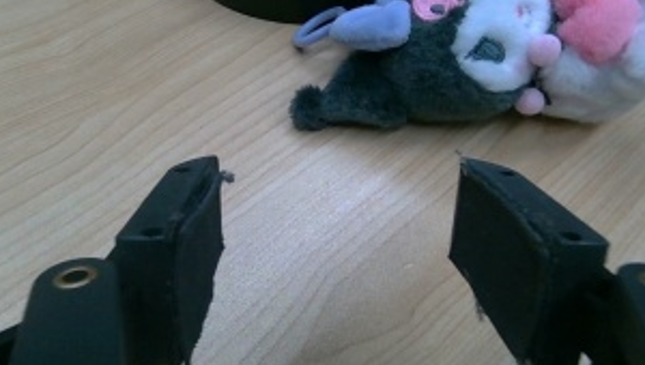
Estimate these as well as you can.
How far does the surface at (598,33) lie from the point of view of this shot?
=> 0.153 m.
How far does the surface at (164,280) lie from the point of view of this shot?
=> 0.070 m.
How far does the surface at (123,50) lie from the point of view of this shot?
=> 0.213 m.
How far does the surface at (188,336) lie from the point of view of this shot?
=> 0.077 m.
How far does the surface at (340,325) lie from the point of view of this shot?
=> 0.143 m.
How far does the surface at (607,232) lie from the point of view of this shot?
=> 0.164 m.
